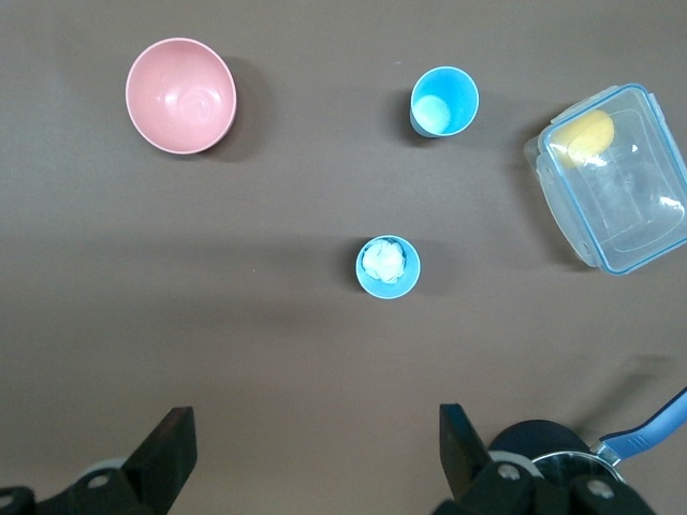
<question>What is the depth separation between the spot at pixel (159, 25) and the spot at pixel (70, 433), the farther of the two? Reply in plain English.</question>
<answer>The spot at pixel (70, 433) is more remote from the camera than the spot at pixel (159, 25) by 8.2 centimetres.</answer>
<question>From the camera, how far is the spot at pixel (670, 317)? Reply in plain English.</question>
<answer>Seen from the camera, the spot at pixel (670, 317) lies at a depth of 57.4 centimetres.</answer>
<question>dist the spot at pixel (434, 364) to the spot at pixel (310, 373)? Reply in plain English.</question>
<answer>The vector from the spot at pixel (434, 364) to the spot at pixel (310, 373) has a length of 17.7 centimetres.</answer>
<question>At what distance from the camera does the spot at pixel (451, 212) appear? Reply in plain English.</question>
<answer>The camera is separated from the spot at pixel (451, 212) by 56.0 centimetres.</answer>
